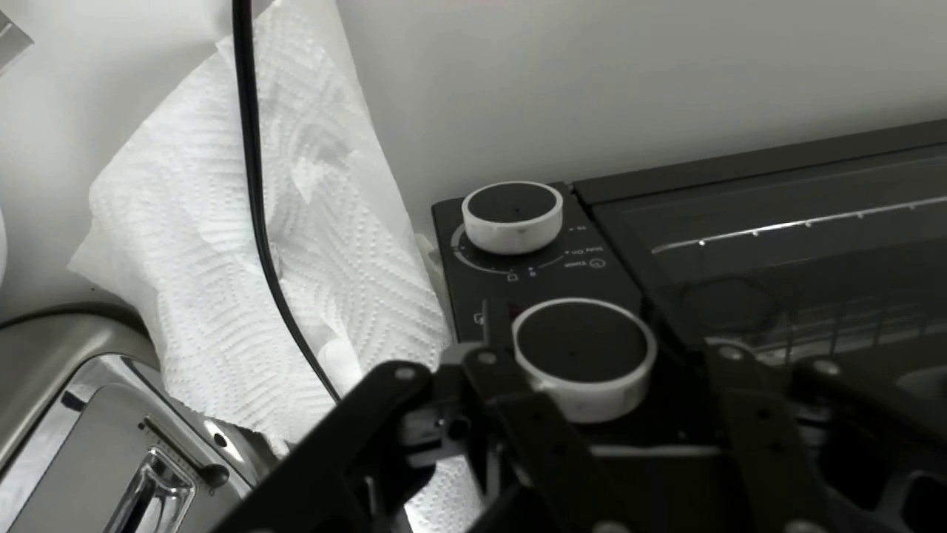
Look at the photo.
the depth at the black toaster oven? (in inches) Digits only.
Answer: 8.8
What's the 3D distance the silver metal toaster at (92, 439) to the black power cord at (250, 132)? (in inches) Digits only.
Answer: 6.0
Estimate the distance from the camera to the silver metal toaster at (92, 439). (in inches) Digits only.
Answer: 9.3
